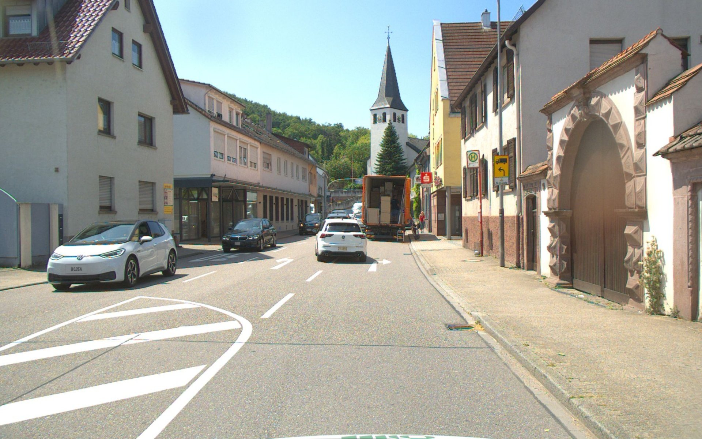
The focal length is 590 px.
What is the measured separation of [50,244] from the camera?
20066 mm

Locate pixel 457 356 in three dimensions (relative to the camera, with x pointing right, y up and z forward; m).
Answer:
(1.14, -1.51, 6.67)

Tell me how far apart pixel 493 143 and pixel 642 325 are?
44.6 feet

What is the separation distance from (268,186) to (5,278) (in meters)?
31.3

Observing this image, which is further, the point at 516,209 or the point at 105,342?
the point at 516,209

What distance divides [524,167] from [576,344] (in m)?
10.6

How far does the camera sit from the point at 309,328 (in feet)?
27.3

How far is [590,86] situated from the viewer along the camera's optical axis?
38.0 ft

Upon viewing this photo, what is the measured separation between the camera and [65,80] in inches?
818

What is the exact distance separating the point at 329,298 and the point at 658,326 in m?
5.75

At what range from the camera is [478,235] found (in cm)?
2374

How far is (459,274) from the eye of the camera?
16146 mm

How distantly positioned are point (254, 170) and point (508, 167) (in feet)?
94.5

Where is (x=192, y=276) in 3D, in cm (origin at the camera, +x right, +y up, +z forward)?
(-451, -159, 1617)

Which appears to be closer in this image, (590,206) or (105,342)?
(105,342)

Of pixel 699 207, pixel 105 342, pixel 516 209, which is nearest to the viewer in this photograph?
pixel 105 342

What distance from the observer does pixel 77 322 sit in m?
8.60

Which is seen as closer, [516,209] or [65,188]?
[516,209]

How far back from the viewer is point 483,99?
73.5ft

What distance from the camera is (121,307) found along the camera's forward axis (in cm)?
1018

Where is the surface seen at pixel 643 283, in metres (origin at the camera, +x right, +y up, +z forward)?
(4.59, -1.03, 9.47)

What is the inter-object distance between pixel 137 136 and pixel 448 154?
17.9 m

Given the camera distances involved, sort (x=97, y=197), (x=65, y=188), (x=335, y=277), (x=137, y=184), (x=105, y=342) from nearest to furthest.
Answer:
(x=105, y=342), (x=335, y=277), (x=65, y=188), (x=97, y=197), (x=137, y=184)
